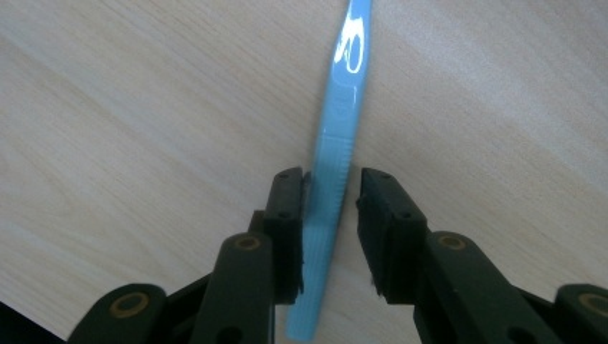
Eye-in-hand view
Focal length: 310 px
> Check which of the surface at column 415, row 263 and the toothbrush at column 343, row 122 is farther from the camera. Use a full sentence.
Of the surface at column 415, row 263 and the toothbrush at column 343, row 122, the more remote from the camera is the toothbrush at column 343, row 122.
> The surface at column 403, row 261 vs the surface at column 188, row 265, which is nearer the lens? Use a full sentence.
In the depth comparison of the surface at column 403, row 261 and the surface at column 188, row 265, the closer one is the surface at column 403, row 261.
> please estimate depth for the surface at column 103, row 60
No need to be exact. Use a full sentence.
The surface at column 103, row 60 sits 5 in from the camera.
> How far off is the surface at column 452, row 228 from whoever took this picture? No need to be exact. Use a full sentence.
The depth of the surface at column 452, row 228 is 5 in.
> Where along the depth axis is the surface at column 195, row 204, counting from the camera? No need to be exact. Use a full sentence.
Relative to the camera, the surface at column 195, row 204 sits at a depth of 5 in.
